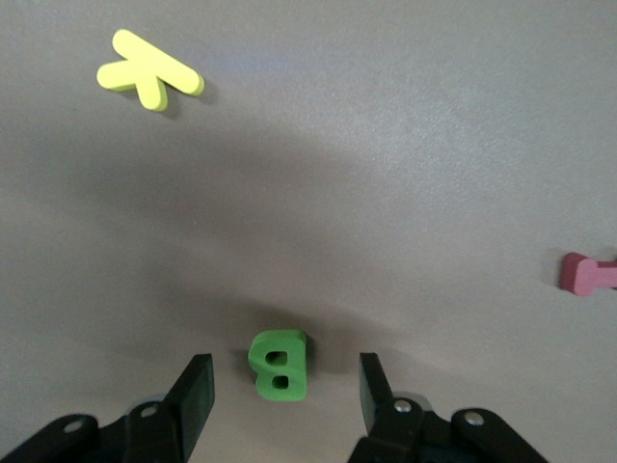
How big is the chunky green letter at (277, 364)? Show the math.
True span ≈ 3.2 cm
Edge pixels: (277, 330), (277, 400)
Span in pixels = 400 - 330 = 70 px
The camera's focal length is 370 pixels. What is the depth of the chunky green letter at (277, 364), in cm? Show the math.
Distance from the camera = focal length × true span / span in pixels = 370 × 3.2 / 70 = 16.9 cm
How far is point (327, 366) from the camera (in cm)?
16.9
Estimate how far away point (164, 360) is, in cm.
16.7
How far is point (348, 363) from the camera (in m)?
0.17
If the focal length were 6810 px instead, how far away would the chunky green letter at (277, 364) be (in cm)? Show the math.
Distance from the camera = focal length × true span / span in pixels = 6810 × 3.2 / 70 = 311.3 cm
